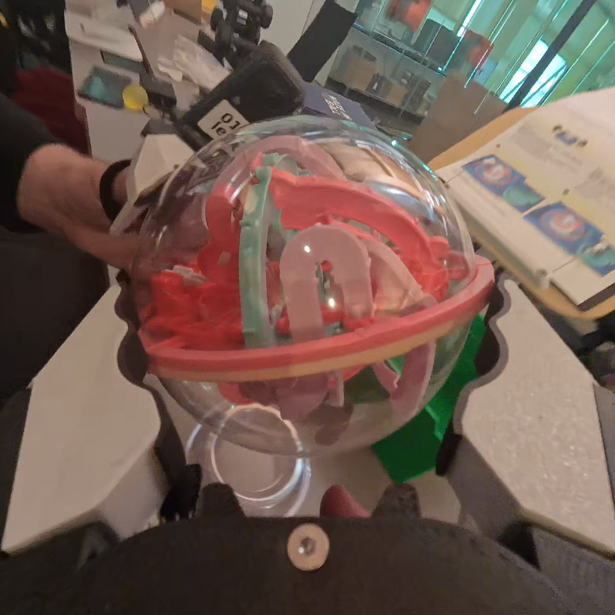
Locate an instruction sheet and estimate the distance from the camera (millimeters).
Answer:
(574,200), 486 millimeters

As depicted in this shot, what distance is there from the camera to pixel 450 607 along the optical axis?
0.146 ft

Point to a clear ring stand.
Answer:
(260, 455)

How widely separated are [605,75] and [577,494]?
523.5 centimetres

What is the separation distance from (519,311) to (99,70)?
99.4 centimetres

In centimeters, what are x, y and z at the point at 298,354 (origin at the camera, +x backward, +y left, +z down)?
(-9.5, 0.2, 1.2)

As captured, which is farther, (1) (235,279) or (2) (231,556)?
(1) (235,279)

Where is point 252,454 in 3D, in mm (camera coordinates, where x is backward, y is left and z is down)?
(-321, 50, 132)

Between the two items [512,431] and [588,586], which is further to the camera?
[512,431]

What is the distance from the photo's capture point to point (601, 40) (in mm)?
3622

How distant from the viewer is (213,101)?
25.2cm

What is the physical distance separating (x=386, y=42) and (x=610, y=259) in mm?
5790

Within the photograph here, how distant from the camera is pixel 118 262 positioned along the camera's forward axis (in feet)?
0.89

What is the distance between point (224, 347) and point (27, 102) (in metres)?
1.75

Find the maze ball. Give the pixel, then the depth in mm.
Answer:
(301, 291), 107 mm

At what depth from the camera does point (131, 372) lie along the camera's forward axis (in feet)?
0.29

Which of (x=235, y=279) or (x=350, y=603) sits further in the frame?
(x=235, y=279)

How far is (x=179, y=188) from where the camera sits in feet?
0.42

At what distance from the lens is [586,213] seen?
0.47m

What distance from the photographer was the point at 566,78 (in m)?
3.88
